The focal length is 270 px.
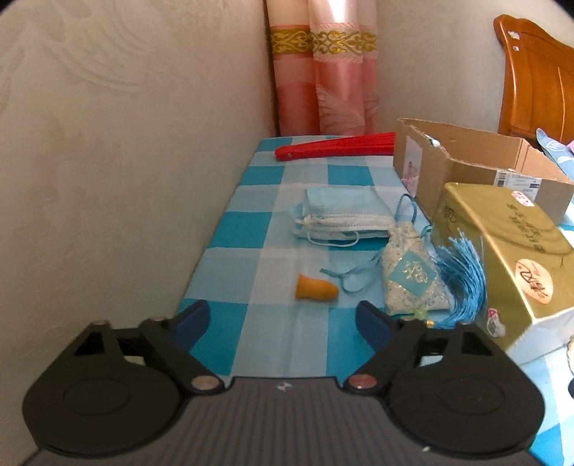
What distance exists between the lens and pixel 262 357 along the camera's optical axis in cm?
15.2

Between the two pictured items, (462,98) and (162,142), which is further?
(462,98)

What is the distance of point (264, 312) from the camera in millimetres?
179

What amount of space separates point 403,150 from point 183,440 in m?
0.327

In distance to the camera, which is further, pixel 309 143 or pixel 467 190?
pixel 309 143

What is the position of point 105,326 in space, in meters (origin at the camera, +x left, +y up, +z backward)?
(0.069, -0.033, -0.082)

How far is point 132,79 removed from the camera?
0.117 meters

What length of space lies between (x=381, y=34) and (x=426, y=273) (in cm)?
106.7

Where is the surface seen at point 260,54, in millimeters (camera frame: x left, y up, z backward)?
(44, 354, -416)

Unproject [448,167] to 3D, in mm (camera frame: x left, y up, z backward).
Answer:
(-139, 62, -188)

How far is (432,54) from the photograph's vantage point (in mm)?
770

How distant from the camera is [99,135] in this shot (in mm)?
102

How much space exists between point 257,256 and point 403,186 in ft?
0.648

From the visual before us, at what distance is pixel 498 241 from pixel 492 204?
4.5 centimetres

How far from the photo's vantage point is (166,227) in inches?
6.88

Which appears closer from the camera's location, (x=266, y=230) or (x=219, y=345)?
(x=219, y=345)

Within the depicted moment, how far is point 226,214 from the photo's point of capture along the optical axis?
27.6cm

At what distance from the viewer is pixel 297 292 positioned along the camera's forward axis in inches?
6.89

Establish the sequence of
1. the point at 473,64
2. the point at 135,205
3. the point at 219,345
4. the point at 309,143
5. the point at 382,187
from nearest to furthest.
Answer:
the point at 135,205, the point at 219,345, the point at 382,187, the point at 309,143, the point at 473,64

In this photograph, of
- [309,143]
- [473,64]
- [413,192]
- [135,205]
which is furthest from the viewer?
[473,64]

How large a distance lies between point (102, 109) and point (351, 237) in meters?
0.196

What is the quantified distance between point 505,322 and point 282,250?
0.581ft

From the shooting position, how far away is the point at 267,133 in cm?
49.4
